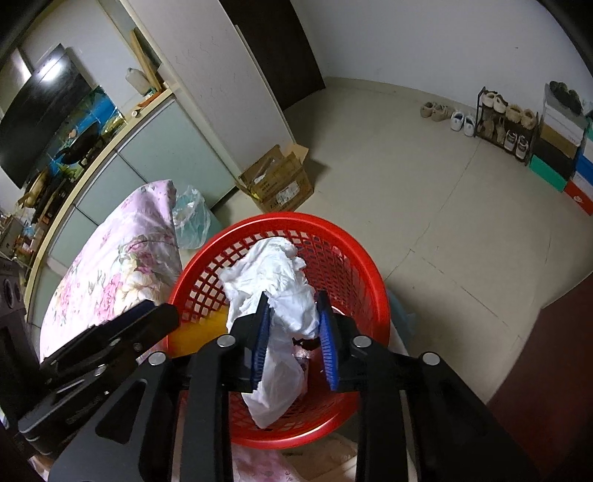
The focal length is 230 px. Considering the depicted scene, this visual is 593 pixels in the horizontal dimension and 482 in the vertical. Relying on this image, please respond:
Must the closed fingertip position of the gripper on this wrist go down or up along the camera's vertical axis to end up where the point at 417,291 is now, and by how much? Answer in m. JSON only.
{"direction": "down", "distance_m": 0.138}

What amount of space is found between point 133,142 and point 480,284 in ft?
5.261

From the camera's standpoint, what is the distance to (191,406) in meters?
0.046

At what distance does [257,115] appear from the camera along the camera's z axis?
2.902ft

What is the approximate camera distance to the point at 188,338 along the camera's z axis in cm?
20.0

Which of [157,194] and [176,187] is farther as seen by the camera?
[176,187]

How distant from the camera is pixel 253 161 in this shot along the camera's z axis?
102.3 cm

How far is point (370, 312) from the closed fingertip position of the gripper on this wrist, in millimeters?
60

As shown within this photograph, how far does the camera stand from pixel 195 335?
20.8cm

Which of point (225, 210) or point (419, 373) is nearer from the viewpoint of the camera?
point (419, 373)

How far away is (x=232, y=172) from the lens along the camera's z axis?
1210 mm

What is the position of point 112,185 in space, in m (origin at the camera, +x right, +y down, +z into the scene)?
(-0.906, -0.289, 0.843)

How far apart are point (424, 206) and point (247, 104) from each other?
34.94 inches

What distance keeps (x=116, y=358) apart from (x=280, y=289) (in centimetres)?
9.7

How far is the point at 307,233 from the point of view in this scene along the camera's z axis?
0.207 meters

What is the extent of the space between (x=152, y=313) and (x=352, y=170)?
3.855 ft

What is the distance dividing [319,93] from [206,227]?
1672mm

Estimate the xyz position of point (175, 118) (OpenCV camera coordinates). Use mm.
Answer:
(-578, -612, 882)

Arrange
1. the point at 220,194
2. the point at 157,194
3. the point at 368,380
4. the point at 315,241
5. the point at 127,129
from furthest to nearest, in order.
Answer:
the point at 220,194
the point at 127,129
the point at 157,194
the point at 315,241
the point at 368,380

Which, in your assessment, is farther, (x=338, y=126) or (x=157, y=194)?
(x=338, y=126)

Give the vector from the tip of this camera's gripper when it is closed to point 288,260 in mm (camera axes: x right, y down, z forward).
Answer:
(-4, -27, 6)

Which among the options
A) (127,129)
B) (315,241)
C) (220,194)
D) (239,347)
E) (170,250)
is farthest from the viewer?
(220,194)

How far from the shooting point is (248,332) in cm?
8.7

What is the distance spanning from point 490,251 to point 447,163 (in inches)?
20.58

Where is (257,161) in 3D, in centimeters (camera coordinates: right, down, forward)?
(-17.3, -38.7, 102.6)

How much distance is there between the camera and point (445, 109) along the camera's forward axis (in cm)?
105.9

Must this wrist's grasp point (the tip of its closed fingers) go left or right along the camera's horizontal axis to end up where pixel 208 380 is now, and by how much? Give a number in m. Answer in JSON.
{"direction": "left", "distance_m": 0.027}
